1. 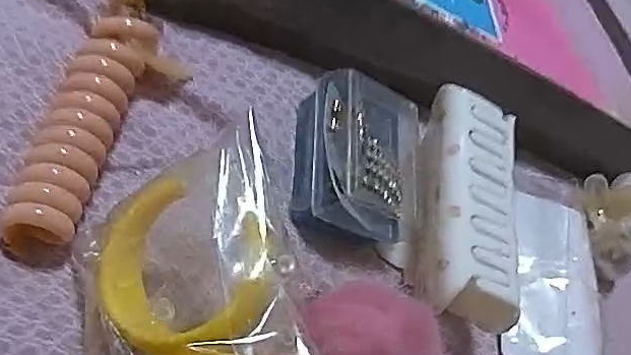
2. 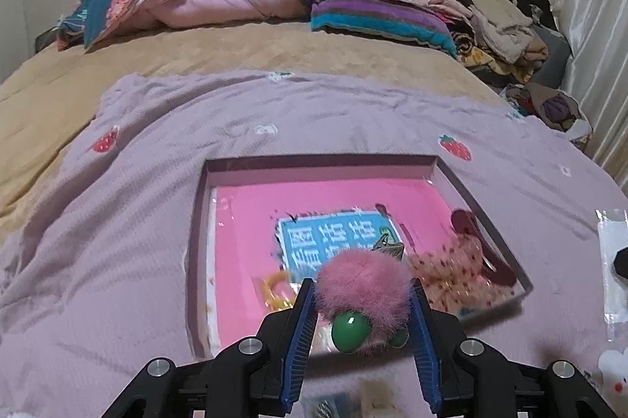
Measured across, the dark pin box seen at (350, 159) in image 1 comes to 1.4 inches.
